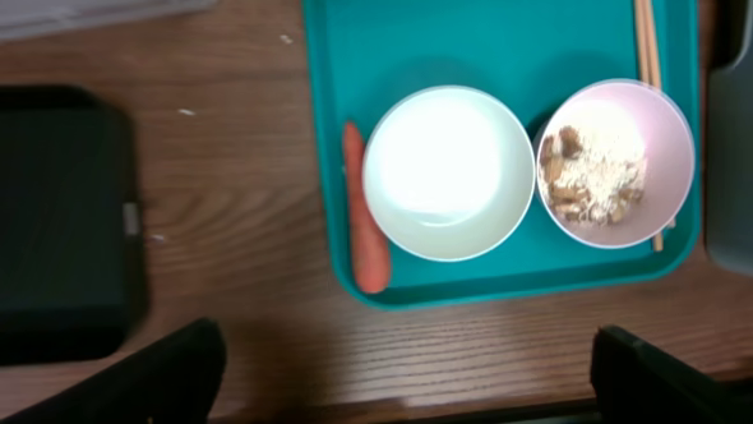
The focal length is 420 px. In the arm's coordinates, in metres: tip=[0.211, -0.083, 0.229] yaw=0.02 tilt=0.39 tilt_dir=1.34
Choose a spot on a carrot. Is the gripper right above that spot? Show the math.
Carrot: at (366, 225)
Going straight down, the gripper lands at: (379, 224)
Offset right in the image ≈ -0.008 m
Offset up in the image ≈ -0.005 m
Image right, in the arm's axes = (cos(yaw), sin(yaw)) = (cos(0.02), sin(0.02)) = (1.000, 0.020)
Image up, in the arm's axes = (-sin(yaw), cos(yaw)) = (-0.020, 1.000)
Move = offset right * image right + offset up * image up = -0.008 * (1.000, 0.020) + (-0.005) * (-0.020, 1.000) = (-0.008, -0.005) m
Goal = tip + move = (0.211, -0.083) + (-0.008, -0.005) = (0.203, -0.088) m
Length of the move = sqrt((-0.008)^2 + (-0.005)^2) = 0.009 m
Lined up (within 0.02 m)? 0.009 < 0.02, so yes
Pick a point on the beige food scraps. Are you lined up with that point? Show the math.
Beige food scraps: at (590, 174)
Going straight down, the gripper lands at: (379, 224)
Offset right in the image ≈ 0.160 m
Offset up in the image ≈ 0.036 m
Image right, in the arm's axes = (cos(yaw), sin(yaw)) = (cos(0.02), sin(0.02)) = (1.000, 0.020)
Image up, in the arm's axes = (-sin(yaw), cos(yaw)) = (-0.020, 1.000)
Move = offset right * image right + offset up * image up = 0.160 * (1.000, 0.020) + 0.036 * (-0.020, 1.000) = (0.159, 0.039) m
Goal = tip + move = (0.211, -0.083) + (0.159, 0.039) = (0.370, -0.044) m
Length of the move = sqrt(0.159^2 + 0.039^2) = 0.164 m
Lined up (within 0.02 m)? 0.164 >= 0.02, so no
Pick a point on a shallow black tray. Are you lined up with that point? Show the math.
Shallow black tray: at (58, 220)
Going straight down, the gripper lands at: (379, 224)
Offset right in the image ≈ -0.240 m
Offset up in the image ≈ -0.005 m
Image right, in the arm's axes = (cos(yaw), sin(yaw)) = (cos(0.02), sin(0.02)) = (1.000, 0.020)
Image up, in the arm's axes = (-sin(yaw), cos(yaw)) = (-0.020, 1.000)
Move = offset right * image right + offset up * image up = -0.240 * (1.000, 0.020) + (-0.005) * (-0.020, 1.000) = (-0.240, -0.010) m
Goal = tip + move = (0.211, -0.083) + (-0.240, -0.010) = (-0.029, -0.093) m
Length of the move = sqrt((-0.240)^2 + (-0.010)^2) = 0.240 m
Lined up (within 0.02 m)? 0.240 >= 0.02, so no
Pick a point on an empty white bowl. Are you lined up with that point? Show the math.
Empty white bowl: at (446, 173)
Going straight down, the gripper lands at: (379, 224)
Offset right in the image ≈ 0.054 m
Offset up in the image ≈ 0.034 m
Image right, in the arm's axes = (cos(yaw), sin(yaw)) = (cos(0.02), sin(0.02)) = (1.000, 0.020)
Image up, in the arm's axes = (-sin(yaw), cos(yaw)) = (-0.020, 1.000)
Move = offset right * image right + offset up * image up = 0.054 * (1.000, 0.020) + 0.034 * (-0.020, 1.000) = (0.053, 0.035) m
Goal = tip + move = (0.211, -0.083) + (0.053, 0.035) = (0.264, -0.048) m
Length of the move = sqrt(0.053^2 + 0.035^2) = 0.064 m
Lined up (within 0.02 m)? 0.064 >= 0.02, so no
